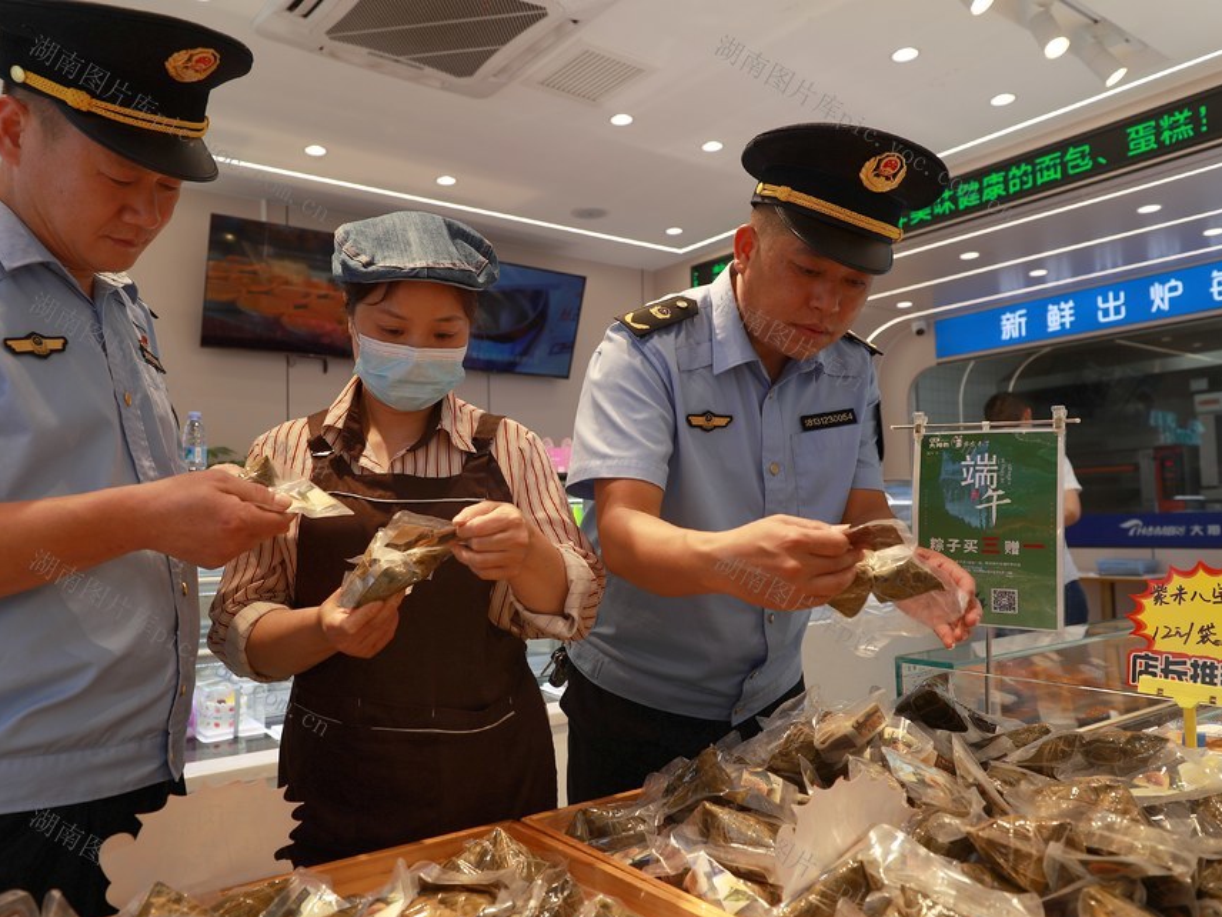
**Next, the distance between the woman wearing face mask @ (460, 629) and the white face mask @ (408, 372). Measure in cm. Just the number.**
37

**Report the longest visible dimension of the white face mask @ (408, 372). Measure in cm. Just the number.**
16

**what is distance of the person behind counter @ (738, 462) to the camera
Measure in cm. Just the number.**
189

